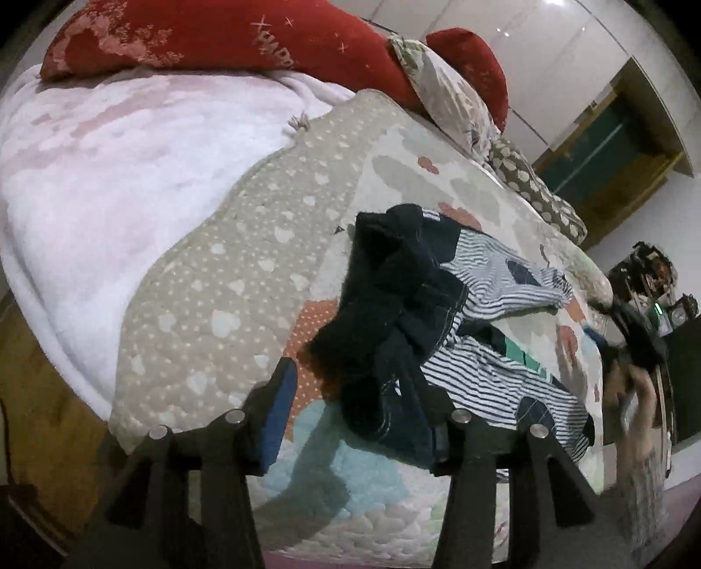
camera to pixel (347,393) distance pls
16.0 cm
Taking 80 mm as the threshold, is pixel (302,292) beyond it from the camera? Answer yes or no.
Yes
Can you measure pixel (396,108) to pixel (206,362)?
62.4 cm
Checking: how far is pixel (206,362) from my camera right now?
13.2 cm
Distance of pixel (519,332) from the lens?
29.7 cm
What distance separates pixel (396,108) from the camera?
50.4 cm
